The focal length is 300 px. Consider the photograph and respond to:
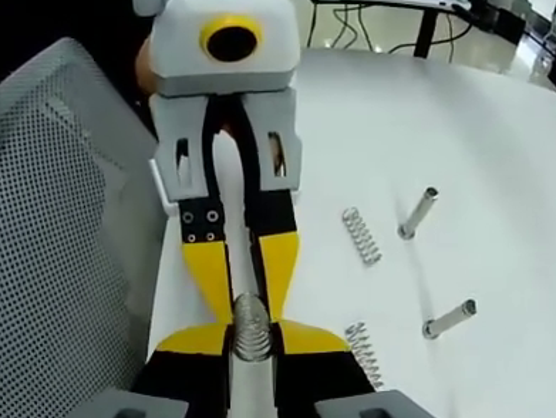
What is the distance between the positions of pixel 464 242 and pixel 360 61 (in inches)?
13.86

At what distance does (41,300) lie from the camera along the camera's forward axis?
0.145 meters

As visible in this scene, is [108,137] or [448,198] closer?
[108,137]

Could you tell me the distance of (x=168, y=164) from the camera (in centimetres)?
14.4

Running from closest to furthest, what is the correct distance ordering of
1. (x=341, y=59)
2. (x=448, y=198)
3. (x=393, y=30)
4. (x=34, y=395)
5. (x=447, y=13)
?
(x=34, y=395), (x=448, y=198), (x=447, y=13), (x=341, y=59), (x=393, y=30)

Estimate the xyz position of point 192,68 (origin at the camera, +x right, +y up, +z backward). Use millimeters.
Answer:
(-39, 66, -127)

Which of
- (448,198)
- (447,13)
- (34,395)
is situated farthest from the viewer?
(447,13)

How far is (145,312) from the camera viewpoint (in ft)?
0.796

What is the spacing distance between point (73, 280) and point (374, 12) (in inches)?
145.31

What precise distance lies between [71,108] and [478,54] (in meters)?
3.727

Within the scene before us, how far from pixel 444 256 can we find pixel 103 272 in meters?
0.294

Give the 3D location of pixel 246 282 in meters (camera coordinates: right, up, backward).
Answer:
(-0.024, -0.057, -0.230)

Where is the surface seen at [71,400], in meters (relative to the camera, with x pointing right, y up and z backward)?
(-0.134, -0.135, -0.138)

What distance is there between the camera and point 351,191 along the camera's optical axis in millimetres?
288

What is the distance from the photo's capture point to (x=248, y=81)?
0.483ft

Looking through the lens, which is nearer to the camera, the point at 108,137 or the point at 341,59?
the point at 108,137

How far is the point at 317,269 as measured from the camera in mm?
238

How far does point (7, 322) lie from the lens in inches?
4.53

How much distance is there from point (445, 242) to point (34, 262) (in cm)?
33.4

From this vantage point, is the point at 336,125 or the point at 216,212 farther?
the point at 336,125

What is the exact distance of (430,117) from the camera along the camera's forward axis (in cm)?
37.4

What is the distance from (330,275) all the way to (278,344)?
0.144m

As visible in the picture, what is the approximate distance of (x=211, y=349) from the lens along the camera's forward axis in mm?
89
